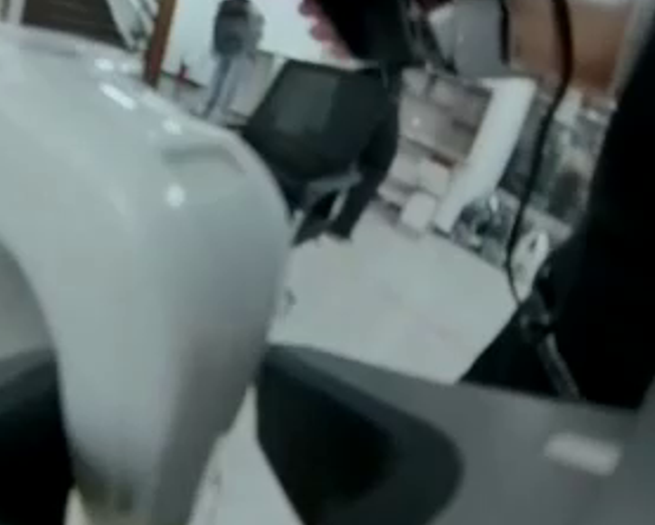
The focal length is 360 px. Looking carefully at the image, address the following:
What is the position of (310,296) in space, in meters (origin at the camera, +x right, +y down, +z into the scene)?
(-0.078, 0.169, 1.838)

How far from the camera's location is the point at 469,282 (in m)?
2.693

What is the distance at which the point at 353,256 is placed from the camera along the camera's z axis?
7.800ft

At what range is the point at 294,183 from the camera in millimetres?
1295

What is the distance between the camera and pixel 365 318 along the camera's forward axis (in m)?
1.875

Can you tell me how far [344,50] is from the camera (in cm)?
21.3

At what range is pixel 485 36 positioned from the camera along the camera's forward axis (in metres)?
0.176

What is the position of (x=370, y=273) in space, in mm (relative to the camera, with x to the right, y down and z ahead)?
(252, 65, 2278)

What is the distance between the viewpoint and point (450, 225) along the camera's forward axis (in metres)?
3.250

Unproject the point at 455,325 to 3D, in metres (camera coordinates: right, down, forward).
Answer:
(0.709, 0.353, 2.138)

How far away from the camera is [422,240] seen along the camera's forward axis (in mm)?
3068

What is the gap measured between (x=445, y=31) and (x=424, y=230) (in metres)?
2.986

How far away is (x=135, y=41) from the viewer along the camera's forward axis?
3.048 m
